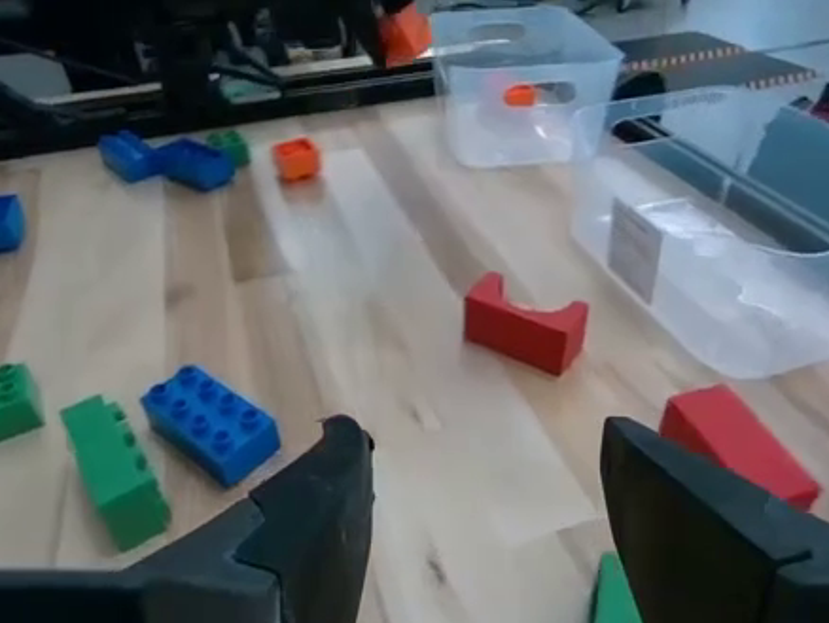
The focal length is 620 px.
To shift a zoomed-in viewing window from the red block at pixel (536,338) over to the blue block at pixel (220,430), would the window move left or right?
left

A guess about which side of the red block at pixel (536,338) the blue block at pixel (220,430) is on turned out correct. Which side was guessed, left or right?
left

